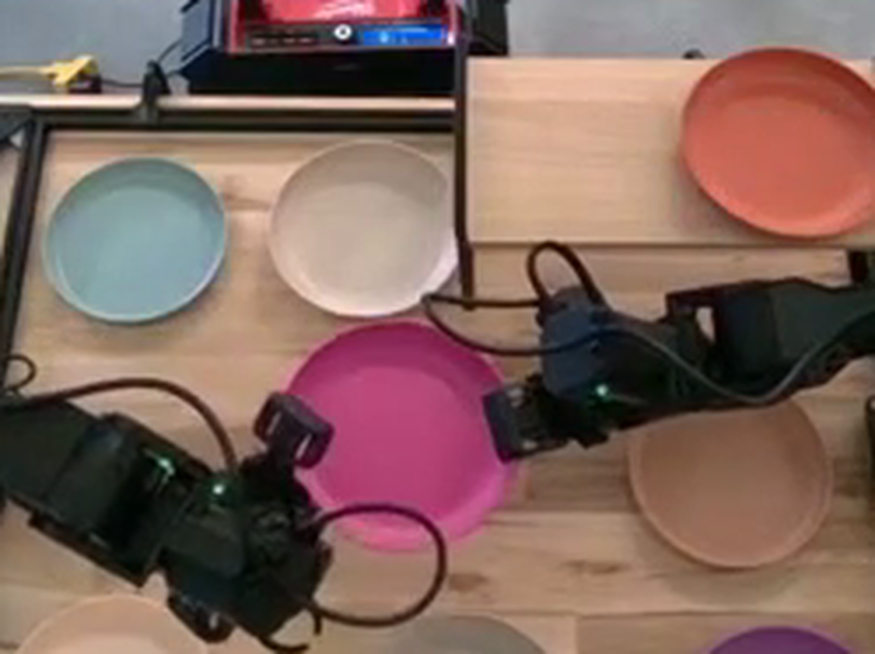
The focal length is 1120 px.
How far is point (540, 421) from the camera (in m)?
0.81
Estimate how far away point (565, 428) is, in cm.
84.2
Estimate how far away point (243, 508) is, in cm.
74.5
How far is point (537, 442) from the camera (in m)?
0.80
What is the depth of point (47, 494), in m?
0.62
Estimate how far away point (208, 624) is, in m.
0.78
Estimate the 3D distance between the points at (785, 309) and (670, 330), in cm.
7.4
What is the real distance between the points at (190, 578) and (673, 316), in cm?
35.2
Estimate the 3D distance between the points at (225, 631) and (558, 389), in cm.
30.0
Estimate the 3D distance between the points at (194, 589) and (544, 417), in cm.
28.6
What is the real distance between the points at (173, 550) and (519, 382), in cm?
28.1
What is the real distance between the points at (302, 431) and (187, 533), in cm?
13.0
